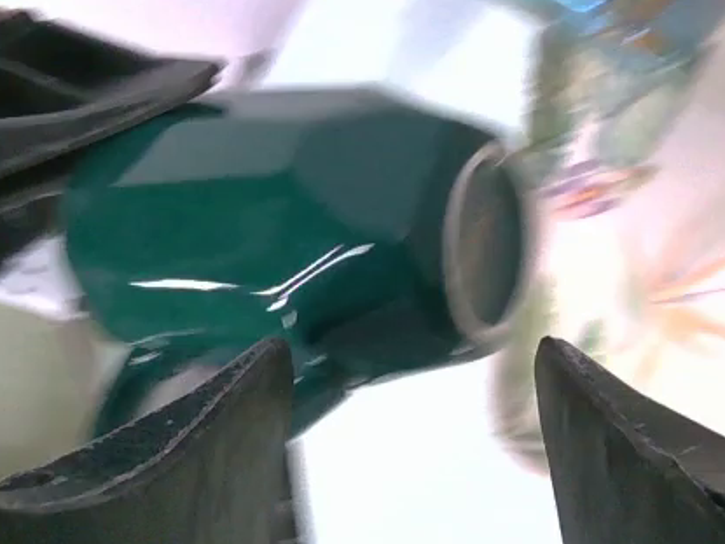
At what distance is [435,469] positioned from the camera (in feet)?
1.287

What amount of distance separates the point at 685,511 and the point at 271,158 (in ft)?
0.391

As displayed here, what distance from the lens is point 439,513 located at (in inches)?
15.06

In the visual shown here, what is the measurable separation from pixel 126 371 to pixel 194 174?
0.213 ft

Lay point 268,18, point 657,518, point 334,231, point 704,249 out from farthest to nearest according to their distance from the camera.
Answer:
point 268,18, point 704,249, point 334,231, point 657,518

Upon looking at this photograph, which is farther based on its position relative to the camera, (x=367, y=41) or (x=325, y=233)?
(x=367, y=41)

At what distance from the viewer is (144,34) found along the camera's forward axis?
0.762 meters

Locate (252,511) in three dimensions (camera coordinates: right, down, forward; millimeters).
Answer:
(-18, 39, 112)

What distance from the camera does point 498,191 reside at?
0.524 ft

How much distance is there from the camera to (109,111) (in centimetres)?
18.9

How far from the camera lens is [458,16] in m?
0.454

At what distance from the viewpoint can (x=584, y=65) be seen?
1.106ft

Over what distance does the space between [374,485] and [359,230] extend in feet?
1.097

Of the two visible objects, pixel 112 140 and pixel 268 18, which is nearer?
pixel 112 140

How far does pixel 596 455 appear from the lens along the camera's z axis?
3.83 inches

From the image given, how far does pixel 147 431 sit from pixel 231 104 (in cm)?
11.1

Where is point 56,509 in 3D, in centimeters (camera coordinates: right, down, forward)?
(-2.6, 2.1, 6.1)

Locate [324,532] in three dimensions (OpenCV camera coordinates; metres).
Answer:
(-0.027, 0.186, 0.489)

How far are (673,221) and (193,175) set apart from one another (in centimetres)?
20.3

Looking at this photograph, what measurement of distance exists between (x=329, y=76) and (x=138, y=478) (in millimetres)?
578

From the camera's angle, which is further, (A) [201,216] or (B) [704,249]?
(B) [704,249]

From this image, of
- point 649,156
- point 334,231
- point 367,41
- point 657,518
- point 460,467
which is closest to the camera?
point 657,518

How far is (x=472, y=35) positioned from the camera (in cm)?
43.6
